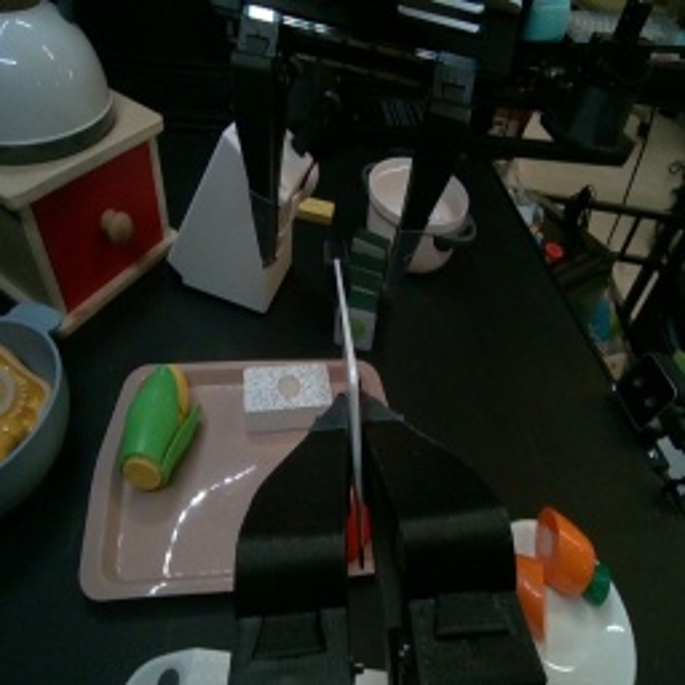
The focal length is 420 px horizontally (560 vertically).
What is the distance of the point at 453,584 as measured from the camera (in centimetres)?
7.2

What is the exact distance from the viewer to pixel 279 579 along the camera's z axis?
7.0 centimetres

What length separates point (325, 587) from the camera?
7.0 centimetres

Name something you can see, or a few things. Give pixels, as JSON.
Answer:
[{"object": "blade", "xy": [351, 378]}]

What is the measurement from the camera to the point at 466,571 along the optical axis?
72 millimetres

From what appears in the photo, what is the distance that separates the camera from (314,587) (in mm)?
70

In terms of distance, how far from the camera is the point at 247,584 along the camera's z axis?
2.75 inches

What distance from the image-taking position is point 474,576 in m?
0.072
